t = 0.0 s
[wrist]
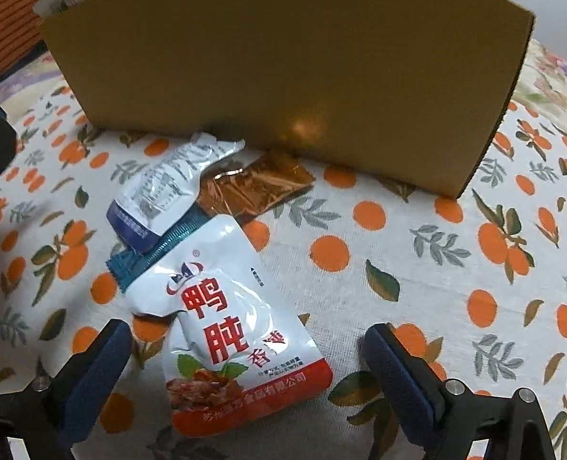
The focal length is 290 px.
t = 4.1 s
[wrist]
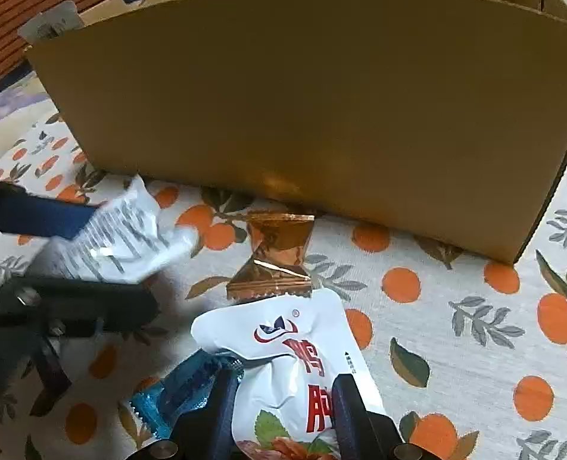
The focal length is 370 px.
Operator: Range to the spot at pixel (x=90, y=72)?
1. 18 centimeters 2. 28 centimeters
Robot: 1
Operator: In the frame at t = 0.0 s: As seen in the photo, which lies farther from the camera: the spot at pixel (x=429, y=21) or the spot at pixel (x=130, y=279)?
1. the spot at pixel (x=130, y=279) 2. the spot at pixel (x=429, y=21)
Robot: 1
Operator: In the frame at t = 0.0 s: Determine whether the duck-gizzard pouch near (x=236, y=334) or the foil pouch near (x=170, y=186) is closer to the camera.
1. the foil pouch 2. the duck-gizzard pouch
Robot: 2
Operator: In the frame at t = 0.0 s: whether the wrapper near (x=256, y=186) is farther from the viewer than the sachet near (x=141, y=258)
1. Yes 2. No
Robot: 1
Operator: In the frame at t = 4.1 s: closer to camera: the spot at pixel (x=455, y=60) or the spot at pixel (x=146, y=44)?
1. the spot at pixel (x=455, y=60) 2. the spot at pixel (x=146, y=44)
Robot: 1
